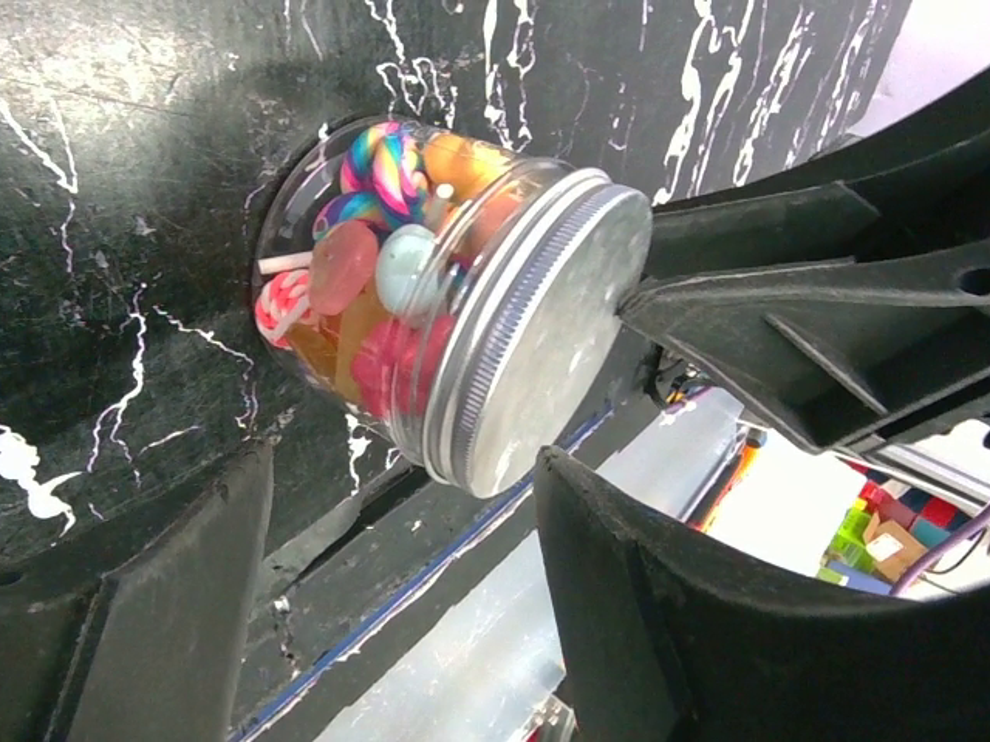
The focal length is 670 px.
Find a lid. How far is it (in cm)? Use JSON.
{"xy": [539, 325], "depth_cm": 13.8}
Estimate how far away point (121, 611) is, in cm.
7.2
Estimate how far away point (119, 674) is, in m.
0.072
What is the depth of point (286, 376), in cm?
19.8
